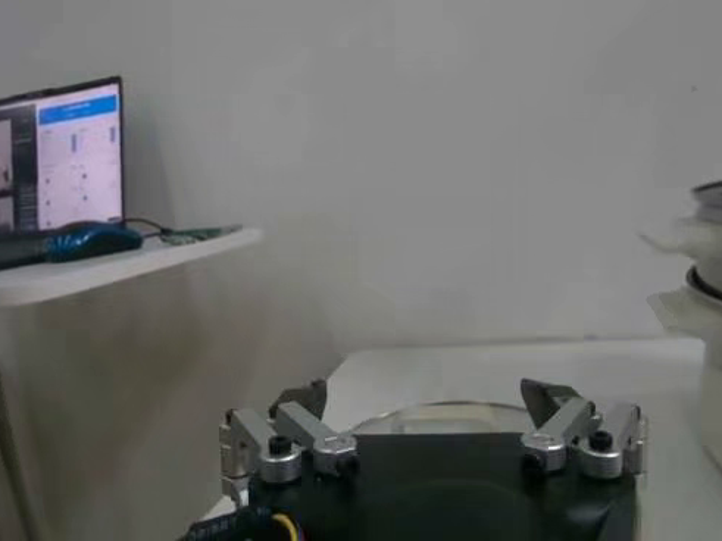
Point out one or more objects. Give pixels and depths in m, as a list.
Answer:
- laptop (41,169): 0.858 m

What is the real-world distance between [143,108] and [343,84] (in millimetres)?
372

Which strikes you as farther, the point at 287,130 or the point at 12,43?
the point at 12,43

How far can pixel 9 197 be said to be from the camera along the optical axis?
883 millimetres

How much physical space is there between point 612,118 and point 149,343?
2.897ft

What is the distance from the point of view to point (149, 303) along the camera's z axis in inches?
37.11

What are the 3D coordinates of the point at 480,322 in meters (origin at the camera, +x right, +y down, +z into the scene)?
(0.182, 0.079, 0.728)

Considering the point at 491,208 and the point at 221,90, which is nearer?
the point at 491,208

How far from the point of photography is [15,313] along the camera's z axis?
1.075 m

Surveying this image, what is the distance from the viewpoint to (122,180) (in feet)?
2.616

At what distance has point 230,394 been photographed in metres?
0.919

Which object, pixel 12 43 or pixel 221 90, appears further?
pixel 12 43

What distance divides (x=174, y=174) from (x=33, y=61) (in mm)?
351

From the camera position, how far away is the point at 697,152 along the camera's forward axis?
23.05 inches

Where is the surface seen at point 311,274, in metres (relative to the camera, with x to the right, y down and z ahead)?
(-0.081, 0.006, 0.812)

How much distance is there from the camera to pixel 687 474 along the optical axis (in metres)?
0.362

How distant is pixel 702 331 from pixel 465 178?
418mm

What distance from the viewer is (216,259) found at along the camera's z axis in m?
0.870
